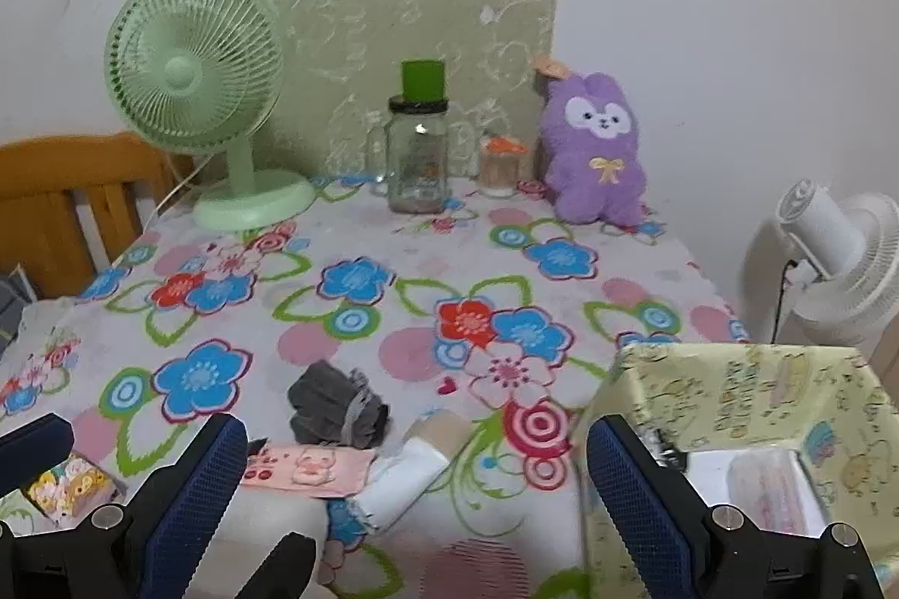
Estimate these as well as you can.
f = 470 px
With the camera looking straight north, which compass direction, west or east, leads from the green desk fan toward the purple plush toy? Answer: east
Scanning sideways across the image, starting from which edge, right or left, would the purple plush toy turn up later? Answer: left
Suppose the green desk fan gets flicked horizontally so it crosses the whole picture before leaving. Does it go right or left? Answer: right
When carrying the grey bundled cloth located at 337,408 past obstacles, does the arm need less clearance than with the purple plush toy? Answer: yes
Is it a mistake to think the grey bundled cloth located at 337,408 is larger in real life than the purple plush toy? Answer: yes
